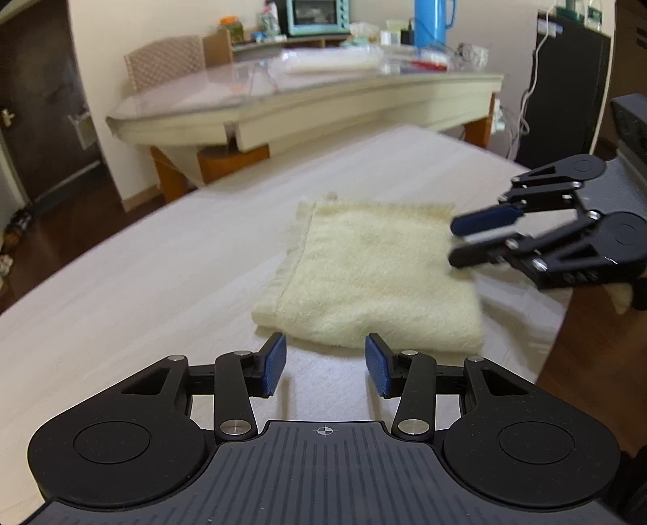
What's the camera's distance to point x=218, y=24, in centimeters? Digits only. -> 122.3
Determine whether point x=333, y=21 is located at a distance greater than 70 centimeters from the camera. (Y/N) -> Y
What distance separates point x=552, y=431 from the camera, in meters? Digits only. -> 0.046
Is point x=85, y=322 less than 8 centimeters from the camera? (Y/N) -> N
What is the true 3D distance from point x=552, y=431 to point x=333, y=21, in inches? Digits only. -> 80.2
